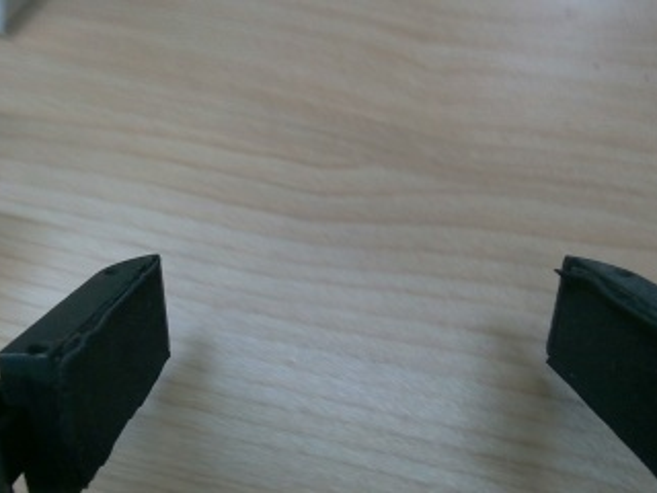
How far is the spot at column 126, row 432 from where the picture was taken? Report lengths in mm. 99 millimetres
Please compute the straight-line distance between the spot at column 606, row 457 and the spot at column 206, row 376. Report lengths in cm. 9.3 centimetres
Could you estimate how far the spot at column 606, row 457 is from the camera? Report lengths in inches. 4.0 inches
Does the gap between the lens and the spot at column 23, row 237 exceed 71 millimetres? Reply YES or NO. YES
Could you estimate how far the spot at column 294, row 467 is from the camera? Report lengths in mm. 98 millimetres
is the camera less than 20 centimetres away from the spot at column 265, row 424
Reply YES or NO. YES
